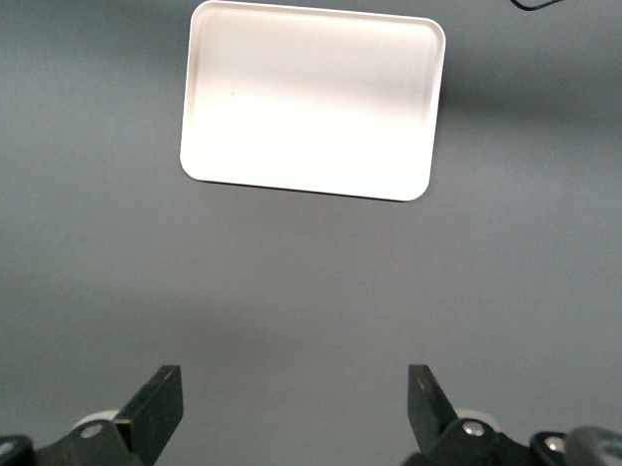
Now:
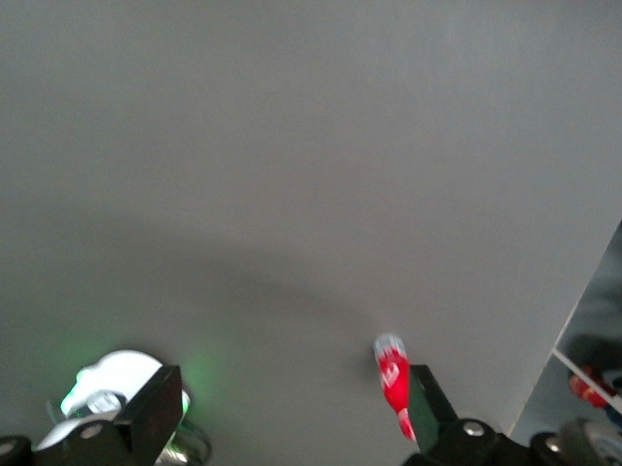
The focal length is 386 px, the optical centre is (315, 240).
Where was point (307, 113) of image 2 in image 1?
[459, 294]
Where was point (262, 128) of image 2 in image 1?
[420, 312]
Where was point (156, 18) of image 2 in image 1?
[324, 234]
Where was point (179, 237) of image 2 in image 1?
[347, 419]
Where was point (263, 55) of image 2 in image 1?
[417, 252]
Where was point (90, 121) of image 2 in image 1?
[266, 324]
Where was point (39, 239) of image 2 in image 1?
[216, 434]
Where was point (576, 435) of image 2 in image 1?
on the gripper
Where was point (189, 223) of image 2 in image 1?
[356, 404]
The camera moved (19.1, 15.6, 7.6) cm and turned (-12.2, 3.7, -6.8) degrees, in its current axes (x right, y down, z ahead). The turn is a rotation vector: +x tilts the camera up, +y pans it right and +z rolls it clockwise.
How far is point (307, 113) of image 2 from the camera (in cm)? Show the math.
Match in image 1: (459, 294)
Lens distortion: small
Without the rotation = (459, 294) rotated by (12.2, -3.7, 6.8) degrees = (427, 226)
Parallax in x = 427 − 307 = 120 px
Pixels from centre = 427 − 315 = 112 px
Depth = (focal length × move right − pixels from centre × move ahead) ÷ parallax = (386 × 19.1 − 112 × 7.6) ÷ 120 = (7372.6 − 851.2) ÷ 120 = 6521.4 ÷ 120 = 54.3 cm
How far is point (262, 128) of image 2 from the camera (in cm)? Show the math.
Match in image 1: (420, 312)
Lens distortion: small
Without the rotation = (420, 312) rotated by (12.2, -3.7, 6.8) degrees = (388, 239)
Parallax in x = 388 − 262 = 126 px
Pixels from centre = 388 − 315 = 73 px
Depth = (focal length × move right − pixels from centre × move ahead) ÷ parallax = (386 × 19.1 − 73 × 7.6) ÷ 126 = (7372.6 − 554.8) ÷ 126 = 6817.8 ÷ 126 = 54.1 cm
